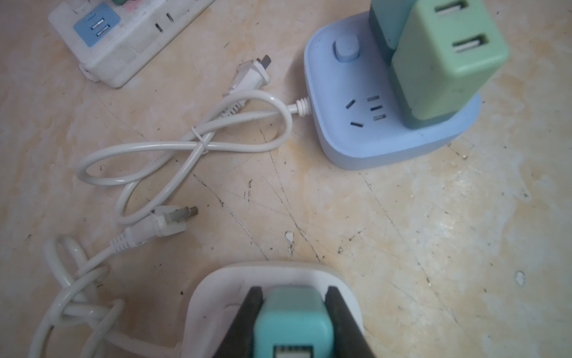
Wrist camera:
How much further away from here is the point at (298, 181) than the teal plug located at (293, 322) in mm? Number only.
90
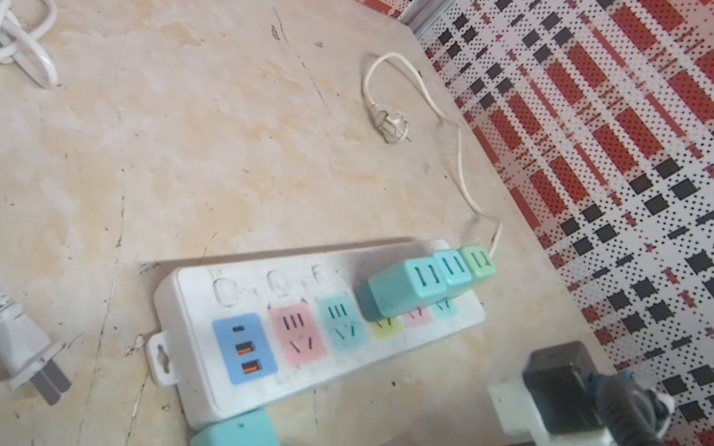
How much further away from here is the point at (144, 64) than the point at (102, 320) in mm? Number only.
121
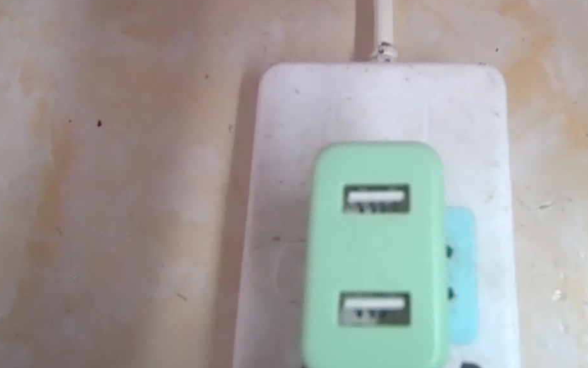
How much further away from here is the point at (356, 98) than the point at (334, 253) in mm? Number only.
47
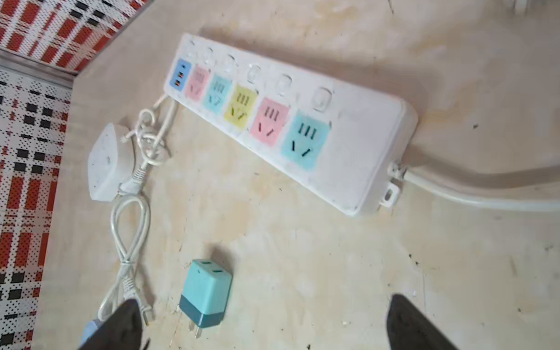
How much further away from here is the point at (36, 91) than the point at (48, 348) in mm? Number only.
162
